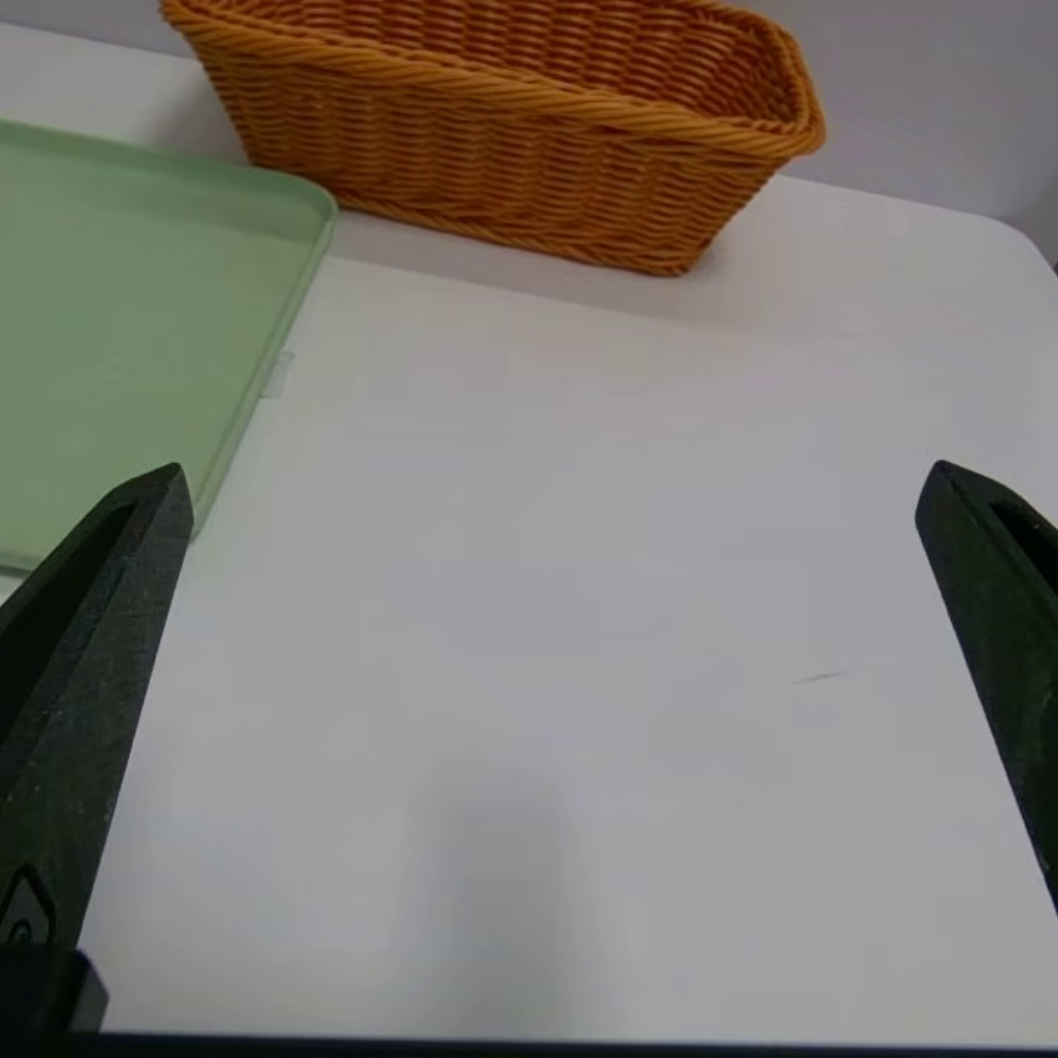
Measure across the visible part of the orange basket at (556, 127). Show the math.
Real size ~ 25.9 cm
Edge pixels: (241, 137), (823, 137)
Size in the image = 823 - 241 = 582 px
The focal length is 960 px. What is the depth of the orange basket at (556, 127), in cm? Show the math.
Depth = focal length * real size / size in the image = 960 * 25.9 / 582 = 42.7 cm
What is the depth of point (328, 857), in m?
0.230
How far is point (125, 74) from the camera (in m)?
0.548
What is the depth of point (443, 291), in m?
0.426
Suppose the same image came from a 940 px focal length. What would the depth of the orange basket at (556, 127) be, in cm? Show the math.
Depth = focal length * real size / size in the image = 940 * 25.9 / 582 = 41.8 cm
